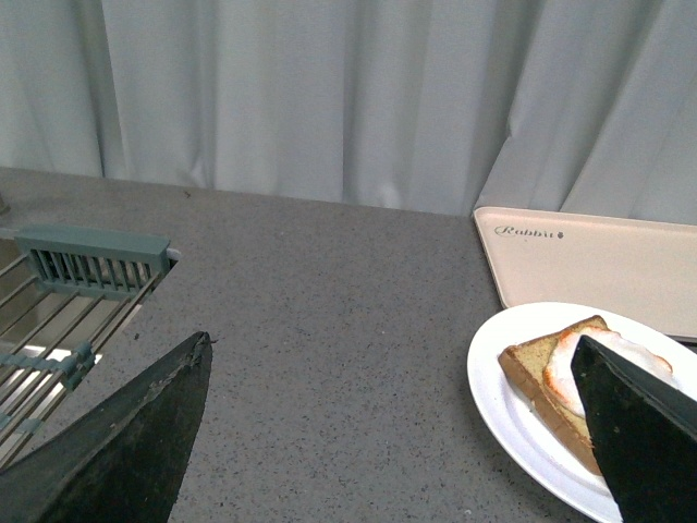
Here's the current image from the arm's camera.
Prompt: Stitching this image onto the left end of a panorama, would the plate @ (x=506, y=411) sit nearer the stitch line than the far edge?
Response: yes

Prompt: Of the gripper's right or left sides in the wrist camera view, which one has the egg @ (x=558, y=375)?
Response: right

